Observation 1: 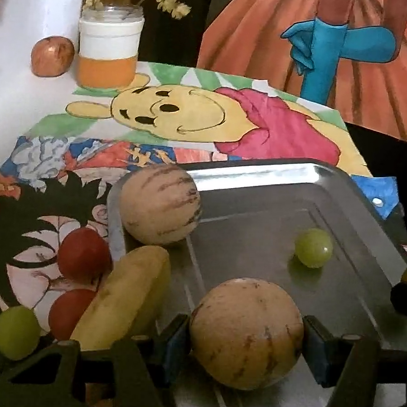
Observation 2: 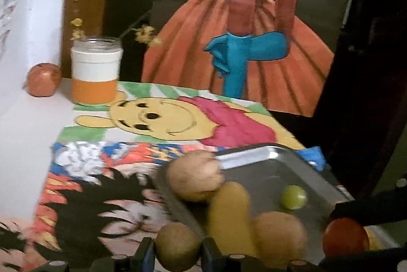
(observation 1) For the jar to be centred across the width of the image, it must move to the right.
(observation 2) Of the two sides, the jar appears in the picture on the left.
